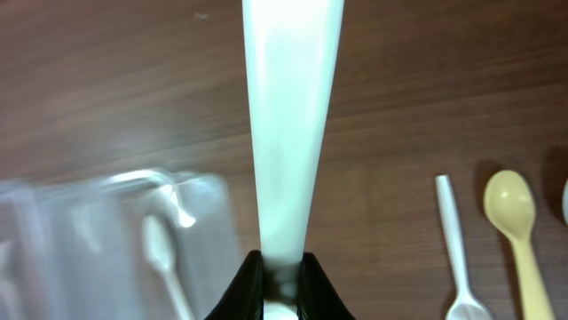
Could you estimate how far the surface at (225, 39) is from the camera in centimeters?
28.9 cm
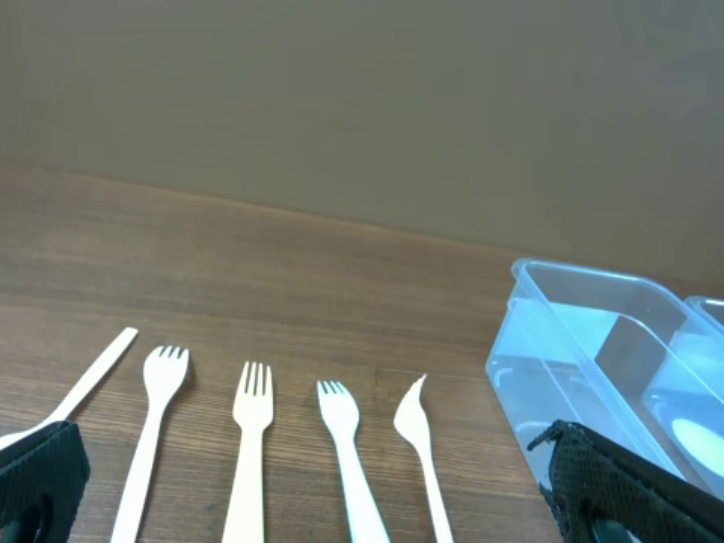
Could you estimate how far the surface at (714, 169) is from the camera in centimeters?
63.0 cm
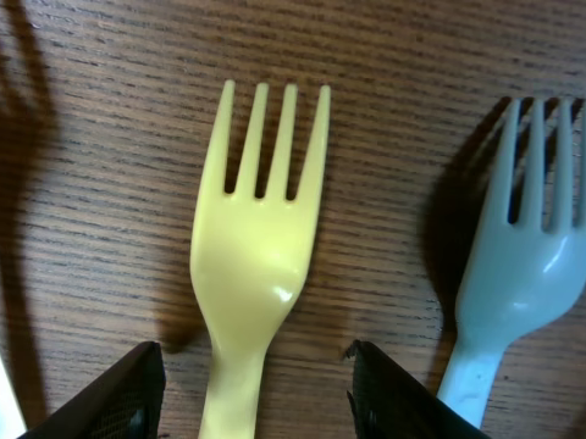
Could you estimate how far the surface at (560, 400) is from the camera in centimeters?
11.8 cm
